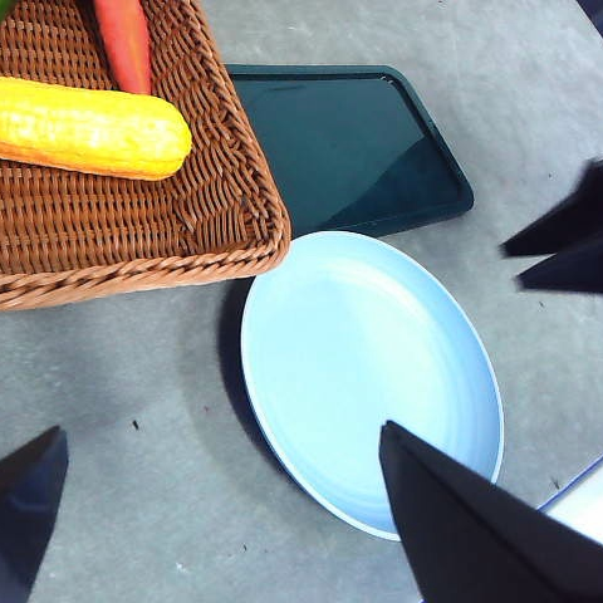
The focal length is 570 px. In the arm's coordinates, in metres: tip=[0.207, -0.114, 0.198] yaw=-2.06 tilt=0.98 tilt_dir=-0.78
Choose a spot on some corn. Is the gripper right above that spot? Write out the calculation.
Corn: pixel (59, 126)
Going straight down, the gripper lands at: (76, 562)
Error right in the image: about -0.047 m
Error up in the image: about 0.196 m
Image right, in the arm's axes = (cos(yaw), sin(yaw)) = (cos(-2.06), sin(-2.06)) = (-0.470, -0.883)
Image up, in the arm's axes = (-sin(yaw), cos(yaw)) = (0.883, -0.470)
Move = error right * image right + error up * image up = -0.047 * (-0.470, -0.883) + 0.196 * (0.883, -0.470) = (0.195, -0.051) m
Target = tip + move = (0.207, -0.114) + (0.195, -0.051) = (0.402, -0.165) m
Distance to move = sqrt(0.195^2 + (-0.051)^2) = 0.202 m
Lined up (within 0.02 m)? 0.202 >= 0.02, so no
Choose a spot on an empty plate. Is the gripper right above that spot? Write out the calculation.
Empty plate: pixel (369, 378)
Going straight down, the gripper lands at: (76, 562)
Error right in the image: about 0.179 m
Error up in the image: about 0.120 m
Image right, in the arm's axes = (cos(yaw), sin(yaw)) = (cos(-2.06), sin(-2.06)) = (-0.470, -0.883)
Image up, in the arm's axes = (-sin(yaw), cos(yaw)) = (0.883, -0.470)
Move = error right * image right + error up * image up = 0.179 * (-0.470, -0.883) + 0.120 * (0.883, -0.470) = (0.022, -0.214) m
Target = tip + move = (0.207, -0.114) + (0.022, -0.214) = (0.229, -0.328) m
Distance to move = sqrt(0.022^2 + (-0.214)^2) = 0.215 m
Lined up (within 0.02 m)? 0.215 >= 0.02, so no
